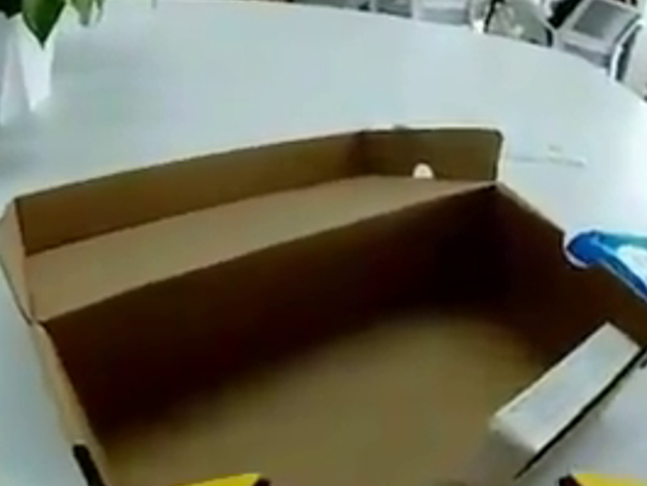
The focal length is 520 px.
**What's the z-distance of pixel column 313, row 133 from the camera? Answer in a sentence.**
The depth of pixel column 313, row 133 is 543 mm.

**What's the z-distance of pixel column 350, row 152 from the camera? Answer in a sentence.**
The depth of pixel column 350, row 152 is 446 mm.

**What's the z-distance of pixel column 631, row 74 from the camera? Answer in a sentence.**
The depth of pixel column 631, row 74 is 3549 mm.

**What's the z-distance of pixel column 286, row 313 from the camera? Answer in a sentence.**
The depth of pixel column 286, row 313 is 283 mm.

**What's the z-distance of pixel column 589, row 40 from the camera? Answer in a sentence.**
The depth of pixel column 589, row 40 is 2647 mm.

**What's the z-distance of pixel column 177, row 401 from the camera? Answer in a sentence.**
The depth of pixel column 177, row 401 is 268 mm.

